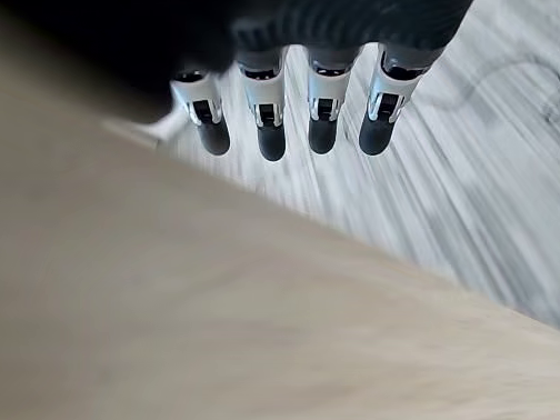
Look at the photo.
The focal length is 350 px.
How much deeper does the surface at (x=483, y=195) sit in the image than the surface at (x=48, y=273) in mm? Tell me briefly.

Close to 695mm.

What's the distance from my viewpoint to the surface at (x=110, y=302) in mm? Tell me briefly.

Close to 114mm.

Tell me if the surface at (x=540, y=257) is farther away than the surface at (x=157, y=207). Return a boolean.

true

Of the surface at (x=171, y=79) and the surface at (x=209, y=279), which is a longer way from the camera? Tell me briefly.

The surface at (x=209, y=279), by depth.

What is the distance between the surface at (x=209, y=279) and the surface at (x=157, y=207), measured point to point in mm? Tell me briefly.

About 34mm.

